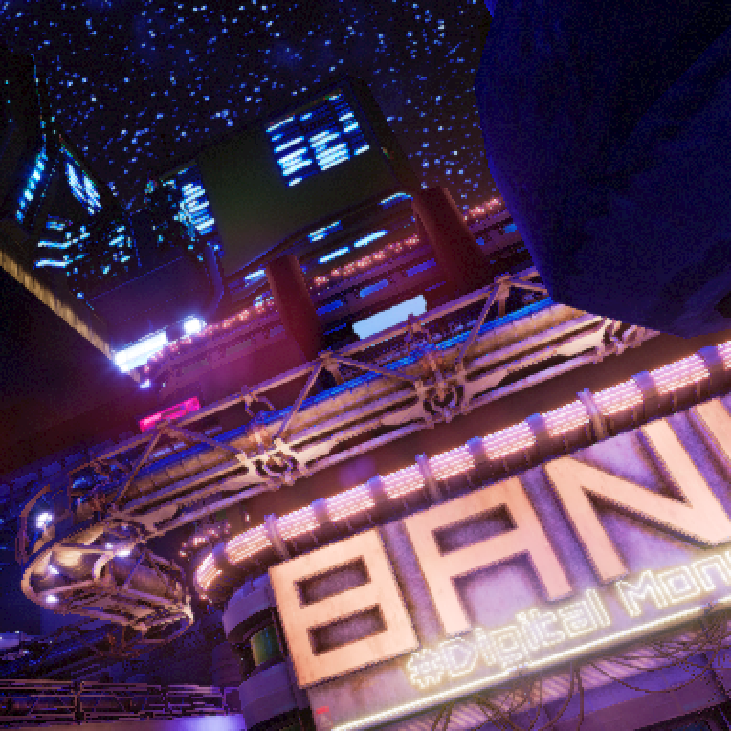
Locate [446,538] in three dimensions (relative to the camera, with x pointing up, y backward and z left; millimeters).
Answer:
(-4904, -16818, -2217)

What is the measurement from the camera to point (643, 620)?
14924 mm

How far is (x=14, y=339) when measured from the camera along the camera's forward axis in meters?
71.5

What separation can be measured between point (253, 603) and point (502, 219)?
170ft

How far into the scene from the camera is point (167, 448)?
173ft

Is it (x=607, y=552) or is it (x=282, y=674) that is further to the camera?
(x=282, y=674)

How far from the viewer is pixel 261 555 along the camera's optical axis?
18.5 meters

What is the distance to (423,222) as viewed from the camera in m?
57.8

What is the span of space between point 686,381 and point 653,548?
5044mm

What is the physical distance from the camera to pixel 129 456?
52.7 metres

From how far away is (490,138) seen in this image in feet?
6.01

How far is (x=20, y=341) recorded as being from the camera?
72.3 m

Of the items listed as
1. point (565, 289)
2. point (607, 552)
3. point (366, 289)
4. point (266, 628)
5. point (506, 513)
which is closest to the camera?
point (565, 289)

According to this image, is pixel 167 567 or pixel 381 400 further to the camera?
pixel 167 567

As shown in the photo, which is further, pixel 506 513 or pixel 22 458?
pixel 22 458

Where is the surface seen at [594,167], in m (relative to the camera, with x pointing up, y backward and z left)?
(0.38, -1.34, -0.45)

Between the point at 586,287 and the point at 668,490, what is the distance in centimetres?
1664

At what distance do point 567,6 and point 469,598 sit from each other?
1637 centimetres

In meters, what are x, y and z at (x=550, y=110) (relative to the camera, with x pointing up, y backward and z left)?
(0.53, -1.43, -0.38)

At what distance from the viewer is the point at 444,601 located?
606 inches

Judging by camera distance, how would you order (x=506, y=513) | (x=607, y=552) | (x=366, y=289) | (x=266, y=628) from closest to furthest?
(x=607, y=552)
(x=506, y=513)
(x=266, y=628)
(x=366, y=289)

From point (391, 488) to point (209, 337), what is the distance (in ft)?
160

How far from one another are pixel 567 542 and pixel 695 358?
21.3ft
